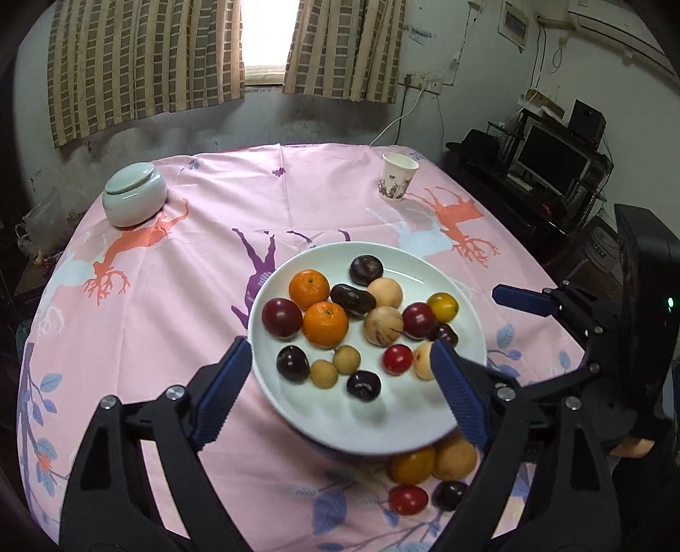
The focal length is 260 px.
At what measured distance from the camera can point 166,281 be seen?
292 mm

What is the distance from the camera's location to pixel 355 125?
41.97 inches

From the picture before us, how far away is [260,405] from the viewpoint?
20.8cm

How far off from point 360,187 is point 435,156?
101.3cm

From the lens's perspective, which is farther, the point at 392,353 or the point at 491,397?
the point at 392,353

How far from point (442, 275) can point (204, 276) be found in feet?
1.005

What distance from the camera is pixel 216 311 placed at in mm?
270

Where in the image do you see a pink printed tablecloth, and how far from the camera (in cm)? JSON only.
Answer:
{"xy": [213, 263], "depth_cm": 32.7}

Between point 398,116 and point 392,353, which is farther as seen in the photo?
point 398,116

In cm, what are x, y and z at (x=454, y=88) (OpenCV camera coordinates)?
(59.7, -94.0, 102.1)

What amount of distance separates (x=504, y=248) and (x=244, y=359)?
48.3cm

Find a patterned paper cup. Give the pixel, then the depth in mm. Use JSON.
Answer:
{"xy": [398, 176], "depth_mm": 454}

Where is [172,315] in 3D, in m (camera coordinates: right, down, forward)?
(-0.198, 0.054, 0.260)

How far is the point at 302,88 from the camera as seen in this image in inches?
31.88

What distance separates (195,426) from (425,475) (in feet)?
0.652

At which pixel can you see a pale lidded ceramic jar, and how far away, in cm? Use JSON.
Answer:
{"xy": [135, 194], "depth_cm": 33.2}

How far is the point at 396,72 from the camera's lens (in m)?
0.824

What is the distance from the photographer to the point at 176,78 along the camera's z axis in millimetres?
556

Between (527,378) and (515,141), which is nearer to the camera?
(527,378)

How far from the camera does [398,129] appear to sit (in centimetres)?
112.0
